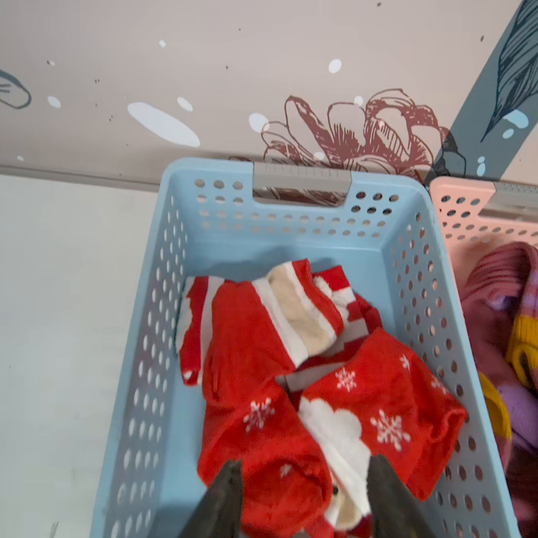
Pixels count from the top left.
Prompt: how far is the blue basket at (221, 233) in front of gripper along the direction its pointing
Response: 231 millimeters

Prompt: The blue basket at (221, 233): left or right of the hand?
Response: left

